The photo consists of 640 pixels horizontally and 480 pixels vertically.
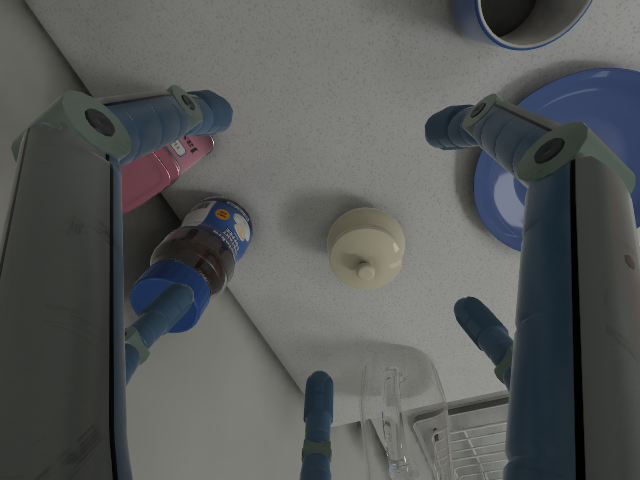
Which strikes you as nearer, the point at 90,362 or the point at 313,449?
the point at 90,362

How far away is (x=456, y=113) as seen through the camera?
12.8 centimetres

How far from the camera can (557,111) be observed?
37.0 cm

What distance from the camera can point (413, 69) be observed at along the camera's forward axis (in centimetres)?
37.3

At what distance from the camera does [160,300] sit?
170 millimetres

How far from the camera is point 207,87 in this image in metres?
0.402

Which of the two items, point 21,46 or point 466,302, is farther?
point 21,46

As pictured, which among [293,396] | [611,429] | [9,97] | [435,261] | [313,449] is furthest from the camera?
[293,396]

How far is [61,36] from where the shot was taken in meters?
0.392

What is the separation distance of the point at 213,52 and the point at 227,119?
0.292 meters

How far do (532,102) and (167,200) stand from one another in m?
0.418

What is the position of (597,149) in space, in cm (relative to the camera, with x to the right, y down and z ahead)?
(4.7, -1.5, 6.4)

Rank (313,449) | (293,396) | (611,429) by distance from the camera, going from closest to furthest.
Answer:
(611,429) → (313,449) → (293,396)

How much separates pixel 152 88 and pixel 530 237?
441mm

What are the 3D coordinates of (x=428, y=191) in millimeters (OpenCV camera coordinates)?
(124, -56, 432)

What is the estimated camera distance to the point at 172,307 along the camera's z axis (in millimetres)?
171

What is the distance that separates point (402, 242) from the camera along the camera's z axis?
1.361 ft

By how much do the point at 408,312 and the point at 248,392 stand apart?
23.9 cm

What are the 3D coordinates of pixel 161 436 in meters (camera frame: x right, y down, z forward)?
(-0.148, 0.184, 0.353)

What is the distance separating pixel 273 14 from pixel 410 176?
0.708 ft

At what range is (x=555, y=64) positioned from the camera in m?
0.358

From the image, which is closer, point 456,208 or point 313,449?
point 313,449

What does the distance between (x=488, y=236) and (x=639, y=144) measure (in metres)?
0.167
